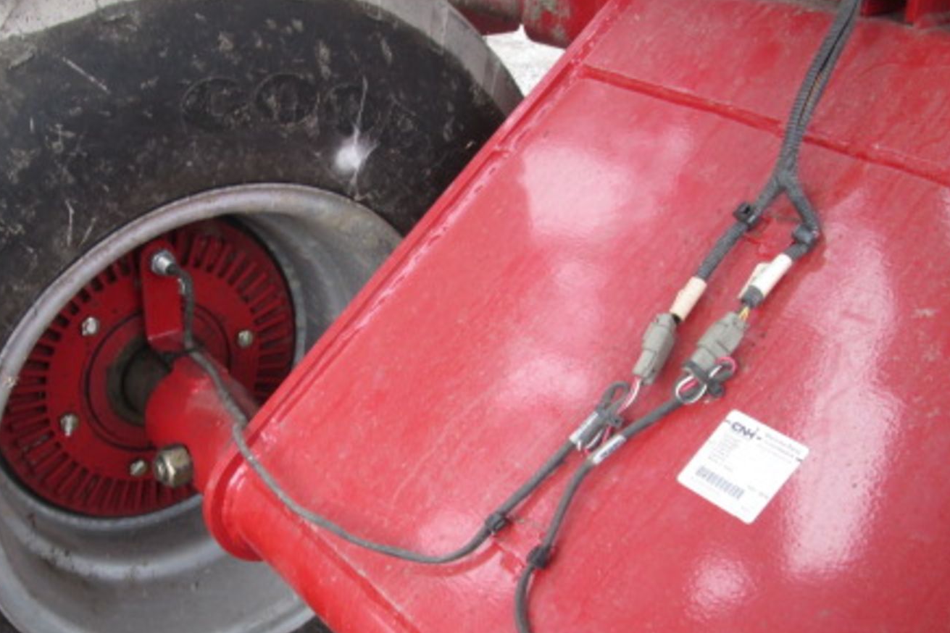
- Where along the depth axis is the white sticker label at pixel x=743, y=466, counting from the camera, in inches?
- Depth: 47.7 inches.
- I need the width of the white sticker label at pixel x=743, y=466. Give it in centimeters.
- Something like 8.6 centimeters.
